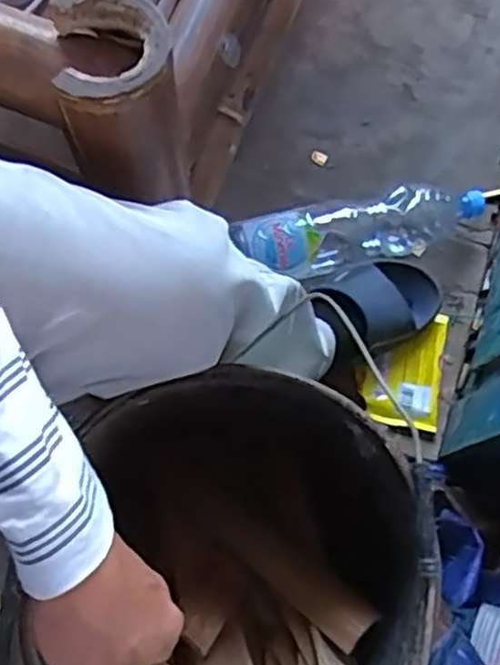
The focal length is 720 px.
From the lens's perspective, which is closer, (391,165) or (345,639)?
(345,639)

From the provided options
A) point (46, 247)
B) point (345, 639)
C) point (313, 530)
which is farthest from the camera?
point (313, 530)

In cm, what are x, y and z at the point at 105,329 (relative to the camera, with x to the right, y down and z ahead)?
(-8.7, -0.2, 42.9)

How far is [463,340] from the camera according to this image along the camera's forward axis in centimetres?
93.3

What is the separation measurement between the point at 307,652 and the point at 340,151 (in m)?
0.64

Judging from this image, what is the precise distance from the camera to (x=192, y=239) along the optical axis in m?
0.44

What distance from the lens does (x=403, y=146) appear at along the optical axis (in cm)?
98.2

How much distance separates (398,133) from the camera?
1.00 metres

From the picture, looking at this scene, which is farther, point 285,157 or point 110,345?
point 285,157

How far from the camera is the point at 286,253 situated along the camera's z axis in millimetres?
881

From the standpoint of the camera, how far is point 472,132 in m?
1.01

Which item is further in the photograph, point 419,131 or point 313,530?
point 419,131

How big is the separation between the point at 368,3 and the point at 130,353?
784mm

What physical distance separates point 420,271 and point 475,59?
32.9 cm

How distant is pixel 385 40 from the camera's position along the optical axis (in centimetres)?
101.9

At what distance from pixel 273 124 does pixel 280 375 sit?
59.5cm

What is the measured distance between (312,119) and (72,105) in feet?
2.09

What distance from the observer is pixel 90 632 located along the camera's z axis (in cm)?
34.7

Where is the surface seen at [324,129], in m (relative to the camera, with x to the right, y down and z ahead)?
(0.101, -0.280, 1.007)

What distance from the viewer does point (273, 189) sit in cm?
99.1

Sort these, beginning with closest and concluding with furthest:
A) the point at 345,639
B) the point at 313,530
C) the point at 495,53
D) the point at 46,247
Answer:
1. the point at 46,247
2. the point at 345,639
3. the point at 313,530
4. the point at 495,53

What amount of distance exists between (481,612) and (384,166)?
21.74 inches

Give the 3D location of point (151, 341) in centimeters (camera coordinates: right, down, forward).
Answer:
(-6.2, 0.5, 45.4)
